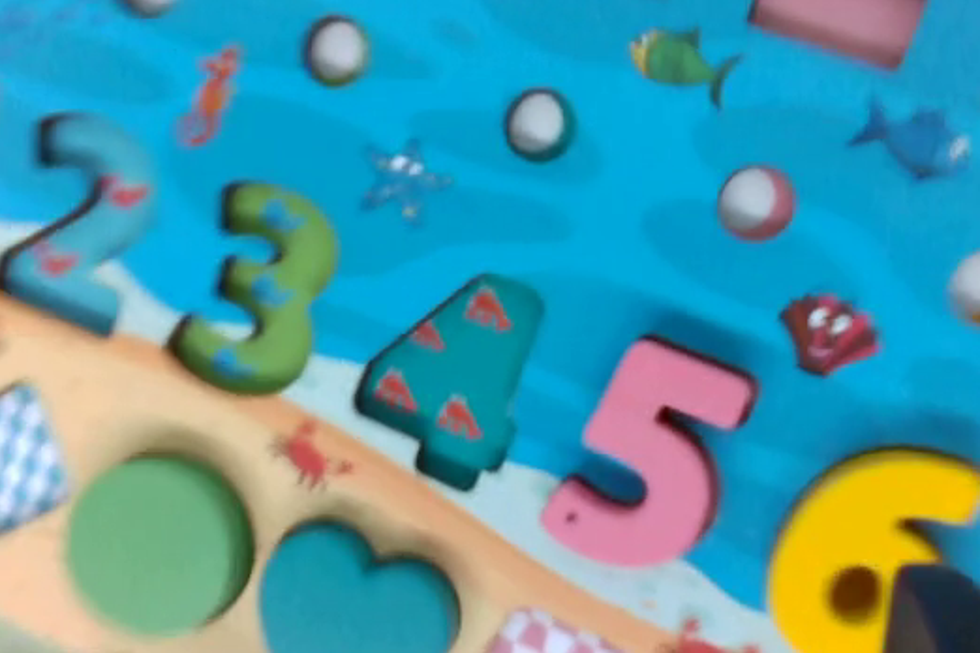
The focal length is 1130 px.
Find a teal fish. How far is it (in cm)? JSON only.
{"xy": [665, 57], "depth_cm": 18.4}
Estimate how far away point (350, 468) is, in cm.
20.4
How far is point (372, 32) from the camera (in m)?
0.195
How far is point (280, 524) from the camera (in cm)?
20.7
